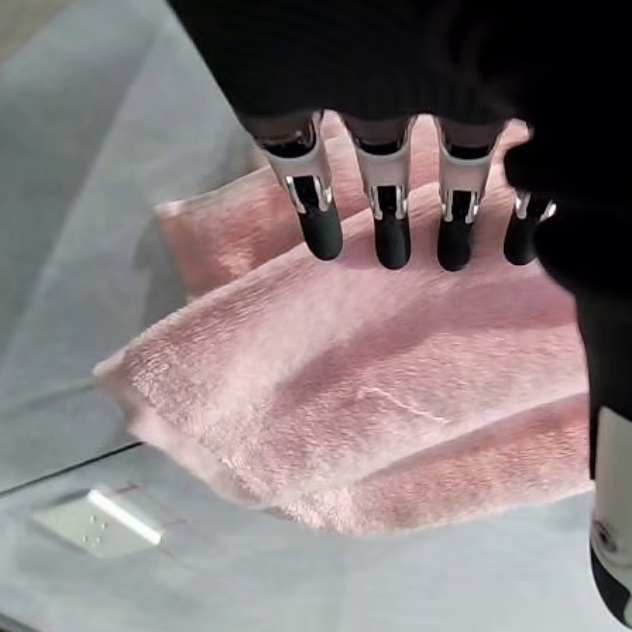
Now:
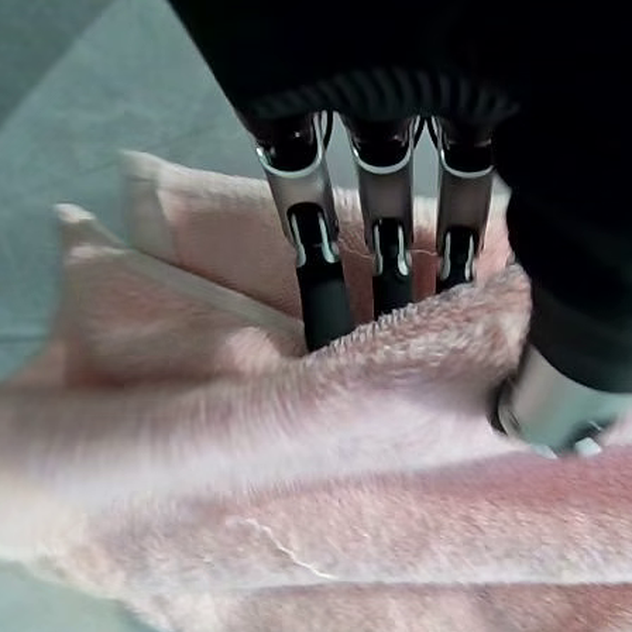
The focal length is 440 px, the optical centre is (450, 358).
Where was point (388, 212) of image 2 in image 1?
moved
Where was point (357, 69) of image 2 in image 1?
on the gripper
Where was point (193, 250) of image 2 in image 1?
[287, 246]
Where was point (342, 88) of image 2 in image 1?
on the gripper
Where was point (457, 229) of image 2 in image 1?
moved
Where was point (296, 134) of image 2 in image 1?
on the gripper
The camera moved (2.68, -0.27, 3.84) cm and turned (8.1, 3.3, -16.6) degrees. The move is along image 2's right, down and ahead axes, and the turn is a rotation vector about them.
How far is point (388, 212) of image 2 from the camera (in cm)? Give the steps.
Match in image 1: it moved, so can't triangulate
Depth ~ 14.3 cm
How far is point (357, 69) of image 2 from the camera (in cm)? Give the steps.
Match in image 1: it moves with the camera, so can't triangulate
Depth ~ 6.4 cm
